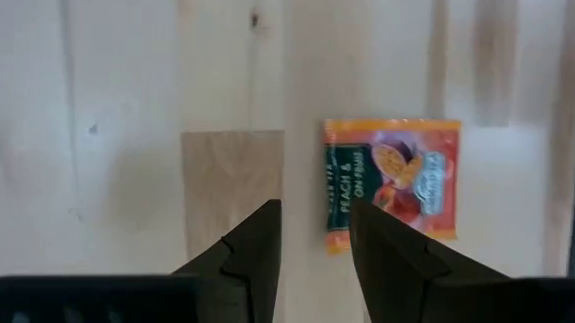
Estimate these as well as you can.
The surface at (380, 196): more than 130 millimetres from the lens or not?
yes

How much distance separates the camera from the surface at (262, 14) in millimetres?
Roughly 142 millimetres from the viewpoint.

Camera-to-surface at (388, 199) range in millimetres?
About 165 millimetres.

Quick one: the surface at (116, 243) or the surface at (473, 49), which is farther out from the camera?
The surface at (473, 49) is more distant.

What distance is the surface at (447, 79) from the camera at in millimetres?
167 millimetres or so.

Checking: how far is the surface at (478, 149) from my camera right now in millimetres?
It's about 177 millimetres away.

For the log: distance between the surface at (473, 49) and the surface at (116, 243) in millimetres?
Best guess: 198 millimetres.

